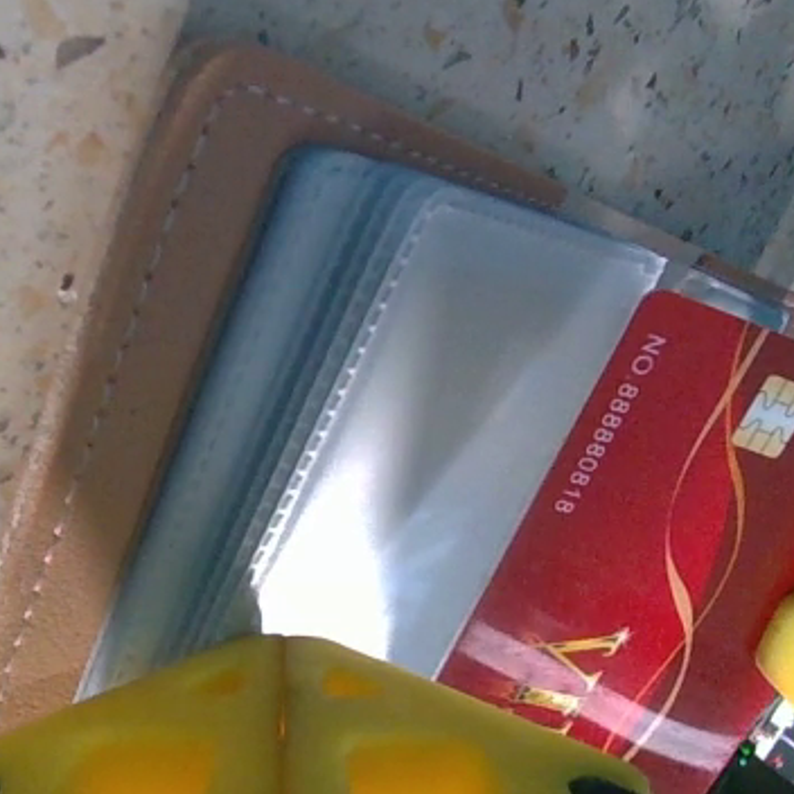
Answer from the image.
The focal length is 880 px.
<question>From which side should air be blown at the red credit card seen at (x=736, y=468) to move it away from the photo's middle, right or left?</question>
<answer>left</answer>
<question>Should a person facing the camera turn left to look at the brown card holder seen at (x=240, y=102)?</question>
<answer>no</answer>
<question>From the camera's view, if a tape measure were pulled out from the red credit card seen at (x=736, y=468) to reach the gripper, which way would it extend, right or left?</question>
<answer>left</answer>
